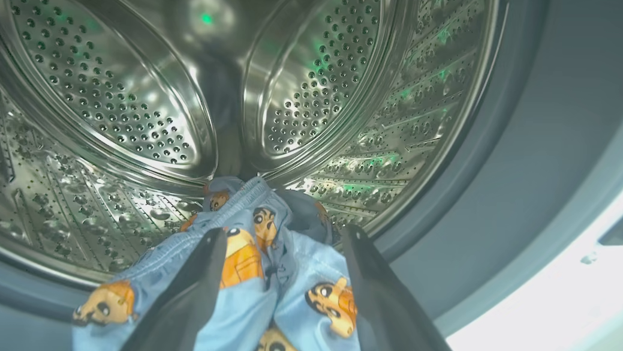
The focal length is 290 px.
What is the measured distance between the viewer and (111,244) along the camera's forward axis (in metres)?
0.326

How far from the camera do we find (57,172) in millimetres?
339

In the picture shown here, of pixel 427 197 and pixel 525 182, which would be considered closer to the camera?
pixel 525 182

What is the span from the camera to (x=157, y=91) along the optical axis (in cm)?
39.4

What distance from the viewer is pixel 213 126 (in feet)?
1.427

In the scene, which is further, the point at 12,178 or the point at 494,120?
the point at 12,178

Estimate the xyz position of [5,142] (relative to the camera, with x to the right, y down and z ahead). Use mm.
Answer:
(-339, -39, 294)

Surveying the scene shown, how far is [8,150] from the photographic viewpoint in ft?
0.962

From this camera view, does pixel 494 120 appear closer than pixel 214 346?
No

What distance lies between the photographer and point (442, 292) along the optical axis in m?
0.159

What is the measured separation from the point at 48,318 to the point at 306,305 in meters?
0.151

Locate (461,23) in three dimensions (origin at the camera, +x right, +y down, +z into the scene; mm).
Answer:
(158, -160, 327)

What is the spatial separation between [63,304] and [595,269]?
317 millimetres

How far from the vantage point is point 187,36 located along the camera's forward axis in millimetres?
359

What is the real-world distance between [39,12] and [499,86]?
1.521 feet

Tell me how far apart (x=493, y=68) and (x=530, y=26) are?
0.031 metres

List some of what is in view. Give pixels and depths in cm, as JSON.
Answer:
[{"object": "steel drum", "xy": [89, 92], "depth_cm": 37.8}, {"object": "grey gasket", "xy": [509, 182], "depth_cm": 14.2}]

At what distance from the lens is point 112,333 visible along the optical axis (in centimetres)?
13.2
